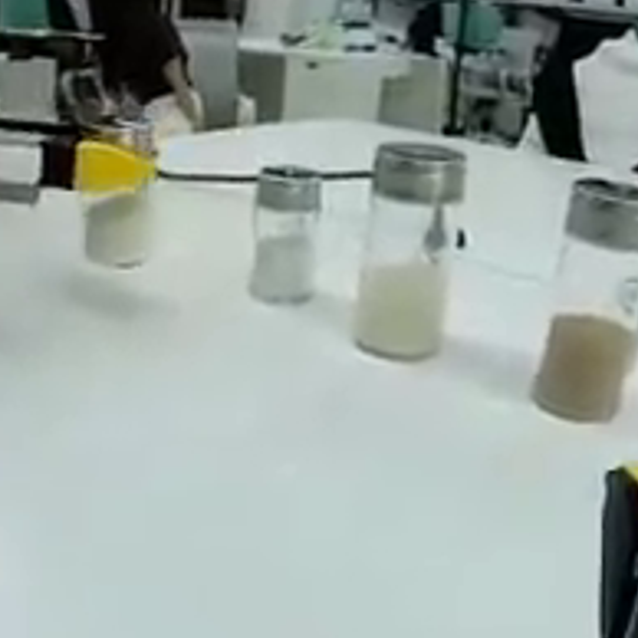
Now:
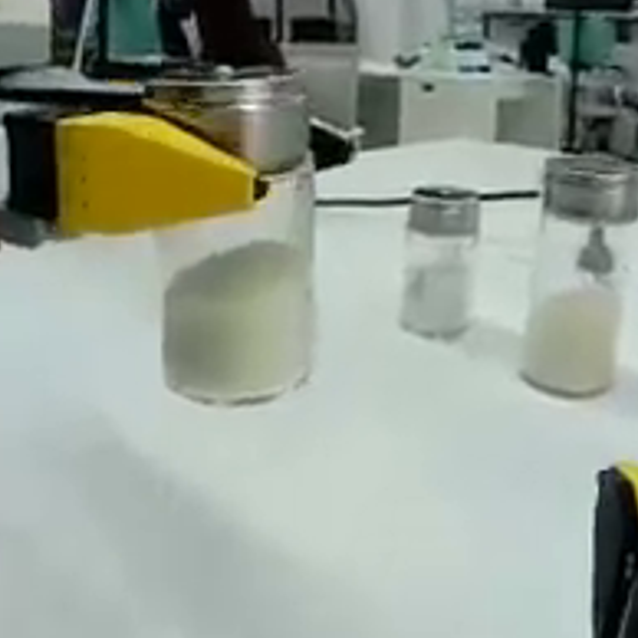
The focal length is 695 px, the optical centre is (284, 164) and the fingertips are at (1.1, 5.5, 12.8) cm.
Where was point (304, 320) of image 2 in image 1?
[154, 284]
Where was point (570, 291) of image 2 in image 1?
[397, 264]
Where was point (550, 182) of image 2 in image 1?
[379, 165]
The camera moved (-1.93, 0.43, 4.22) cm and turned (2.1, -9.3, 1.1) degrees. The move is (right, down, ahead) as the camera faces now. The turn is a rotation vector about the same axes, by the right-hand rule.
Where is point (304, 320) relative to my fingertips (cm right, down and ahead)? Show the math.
In image 1: (154, 284)
Lens distortion: too large to triangulate
Depth by eye ≈ 18.5 cm
Right of the camera = (x - centre x) · depth / focal length = (304 - 284) · 18.5 / 695 = 0.5 cm
Down from the camera = (y - centre y) · depth / focal length = (320 - 164) · 18.5 / 695 = 4.2 cm
From the fingertips = (right, down, depth) - fingertips = (0.5, 4.2, 18.5) - (1.1, 5.5, 12.8) = (-0.6, -1.3, 5.7) cm
Between the fingers? no
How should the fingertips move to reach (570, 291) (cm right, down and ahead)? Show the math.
In image 1: (397, 264)
Lens distortion: too large to triangulate
Depth by eye ≈ 32.8 cm
Right of the camera ≈ 14.5 cm
Down from the camera ≈ 6.5 cm
From the fingertips = (right, down, depth) - fingertips = (14.5, 6.5, 32.8) - (1.1, 5.5, 12.8) = (13.4, 1.0, 20.0) cm
Between the fingers? no
